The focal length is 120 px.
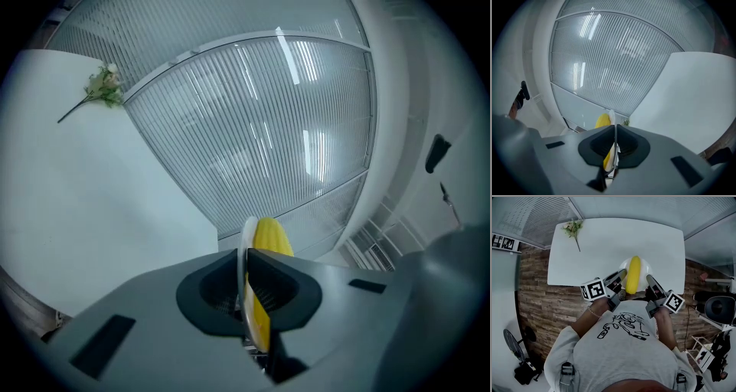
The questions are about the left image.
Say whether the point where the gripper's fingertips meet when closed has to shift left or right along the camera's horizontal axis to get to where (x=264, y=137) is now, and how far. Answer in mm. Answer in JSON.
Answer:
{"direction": "right", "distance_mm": 81}

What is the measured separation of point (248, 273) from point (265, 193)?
0.670m

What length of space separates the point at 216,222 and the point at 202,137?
0.568 m

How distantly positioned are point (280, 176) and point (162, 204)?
0.645 m

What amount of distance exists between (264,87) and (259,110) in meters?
0.106

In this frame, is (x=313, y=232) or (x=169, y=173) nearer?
(x=169, y=173)

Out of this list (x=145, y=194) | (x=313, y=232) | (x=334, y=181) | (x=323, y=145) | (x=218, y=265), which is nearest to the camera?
(x=218, y=265)

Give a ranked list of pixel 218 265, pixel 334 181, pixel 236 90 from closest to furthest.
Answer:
pixel 218 265, pixel 236 90, pixel 334 181

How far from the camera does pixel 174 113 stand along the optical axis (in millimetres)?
384

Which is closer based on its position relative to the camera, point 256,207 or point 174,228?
point 174,228

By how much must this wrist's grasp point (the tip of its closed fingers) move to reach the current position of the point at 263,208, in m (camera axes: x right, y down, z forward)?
(0.117, 0.048, 0.716)

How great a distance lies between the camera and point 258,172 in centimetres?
64.7

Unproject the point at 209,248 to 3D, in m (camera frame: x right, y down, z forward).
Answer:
(-0.207, 0.315, 0.624)

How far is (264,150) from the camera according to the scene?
575 millimetres

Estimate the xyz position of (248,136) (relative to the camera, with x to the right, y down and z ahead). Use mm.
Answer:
(17, -281, 518)

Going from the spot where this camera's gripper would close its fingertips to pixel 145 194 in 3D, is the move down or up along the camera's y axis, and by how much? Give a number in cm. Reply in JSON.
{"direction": "up", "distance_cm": 5.2}

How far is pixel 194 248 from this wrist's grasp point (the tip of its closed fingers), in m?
0.496

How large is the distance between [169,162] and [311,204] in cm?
106.2

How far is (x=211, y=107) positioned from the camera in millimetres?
411

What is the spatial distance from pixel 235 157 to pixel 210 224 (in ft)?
1.574

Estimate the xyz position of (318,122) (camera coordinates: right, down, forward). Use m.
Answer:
(0.409, -0.406, 0.529)

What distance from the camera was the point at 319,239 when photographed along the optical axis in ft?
4.967

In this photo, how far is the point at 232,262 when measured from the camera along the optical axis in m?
0.089

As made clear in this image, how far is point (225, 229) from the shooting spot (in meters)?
0.879

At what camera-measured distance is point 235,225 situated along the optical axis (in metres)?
0.876

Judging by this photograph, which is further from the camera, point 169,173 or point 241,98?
point 169,173

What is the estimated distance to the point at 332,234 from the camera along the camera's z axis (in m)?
1.579
